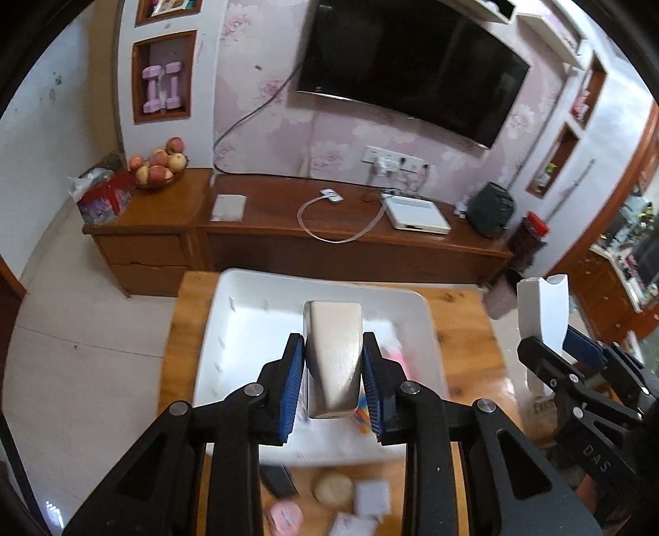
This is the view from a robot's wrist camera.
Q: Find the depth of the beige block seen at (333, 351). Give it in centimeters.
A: 10.5cm
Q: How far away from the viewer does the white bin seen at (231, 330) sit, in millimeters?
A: 360mm
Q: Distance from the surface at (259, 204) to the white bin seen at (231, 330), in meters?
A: 0.758m
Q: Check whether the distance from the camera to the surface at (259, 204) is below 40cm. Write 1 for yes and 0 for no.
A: 0
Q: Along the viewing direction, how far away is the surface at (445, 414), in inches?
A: 2.4in
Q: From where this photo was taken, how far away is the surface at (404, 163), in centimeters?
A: 117.8cm
